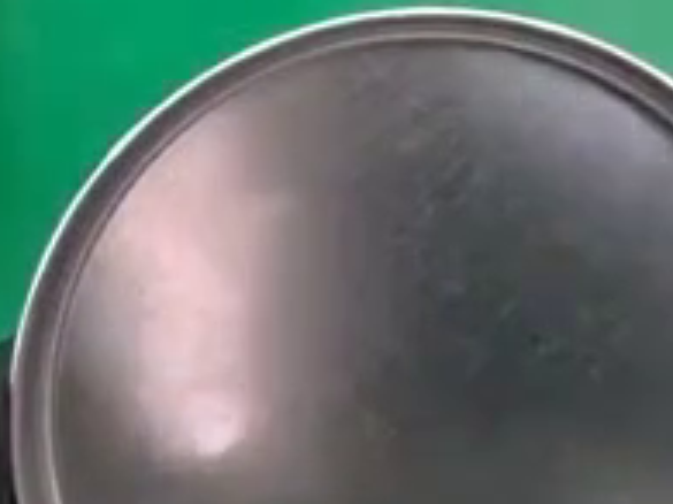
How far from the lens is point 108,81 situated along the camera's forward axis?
0.379 m

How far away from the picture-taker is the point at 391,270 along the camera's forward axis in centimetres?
9.2

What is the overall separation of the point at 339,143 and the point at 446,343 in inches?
0.75

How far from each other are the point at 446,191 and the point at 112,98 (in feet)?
0.990

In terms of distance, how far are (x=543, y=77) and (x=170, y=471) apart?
4.5 centimetres

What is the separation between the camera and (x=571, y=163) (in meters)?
0.093

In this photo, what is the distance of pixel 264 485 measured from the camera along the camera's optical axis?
90 mm

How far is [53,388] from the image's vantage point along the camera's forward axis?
91 millimetres

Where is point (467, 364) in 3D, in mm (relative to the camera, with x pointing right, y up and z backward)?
(10, -9, -91)

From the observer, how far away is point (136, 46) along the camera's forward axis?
37.9 cm

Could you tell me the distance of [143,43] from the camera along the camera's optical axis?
14.91 inches

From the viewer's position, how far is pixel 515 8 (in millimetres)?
376

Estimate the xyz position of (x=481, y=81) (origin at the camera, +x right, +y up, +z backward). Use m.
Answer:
(0.012, 0.015, -0.095)

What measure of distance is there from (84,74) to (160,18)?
0.106 feet

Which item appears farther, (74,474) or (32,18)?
(32,18)

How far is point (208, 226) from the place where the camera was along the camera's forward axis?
0.094 metres

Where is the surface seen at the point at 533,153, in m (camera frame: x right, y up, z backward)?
(0.016, 0.008, -0.094)

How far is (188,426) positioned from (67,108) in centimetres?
30.6
